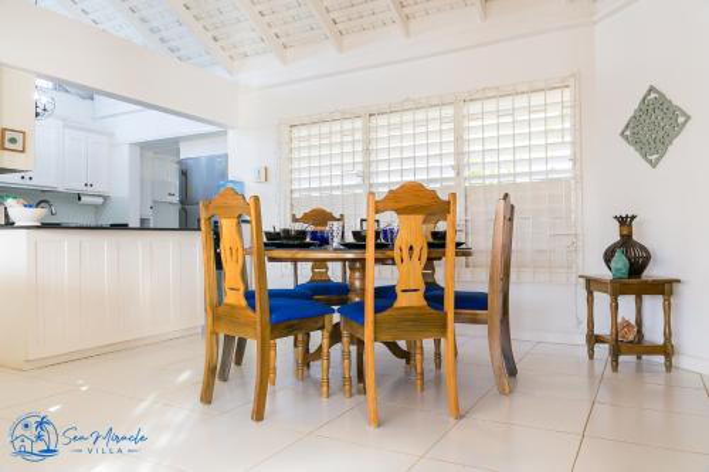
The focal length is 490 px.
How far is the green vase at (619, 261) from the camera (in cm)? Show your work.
Edges: (619, 248), (619, 278)
True size ≈ 19.7 cm
Size in pixels = 278 - 248 = 30 px
Distance from the camera = focal length × true size / size in pixels = 490 × 19.7 / 30 = 321.8 cm
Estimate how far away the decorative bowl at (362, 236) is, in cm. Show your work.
Edges: (351, 235), (380, 234)
True size ≈ 16.4 cm
Size in pixels = √((380 - 351)² + (235 - 234)²) = 29 px
Distance from the camera = focal length × true size / size in pixels = 490 × 16.4 / 29 = 277.1 cm
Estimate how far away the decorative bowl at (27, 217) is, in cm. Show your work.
Edges: (7, 211), (47, 211)
True size ≈ 27.6 cm
Size in pixels = 47 - 7 = 40 px
Distance from the camera = focal length × true size / size in pixels = 490 × 27.6 / 40 = 338.1 cm
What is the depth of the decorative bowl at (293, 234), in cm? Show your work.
Edges: (280, 234), (306, 235)
True size ≈ 15.9 cm
Size in pixels = √((306 - 280)² + (235 - 234)²) = 26 px
Distance from the camera = focal length × true size / size in pixels = 490 × 15.9 / 26 = 299.7 cm
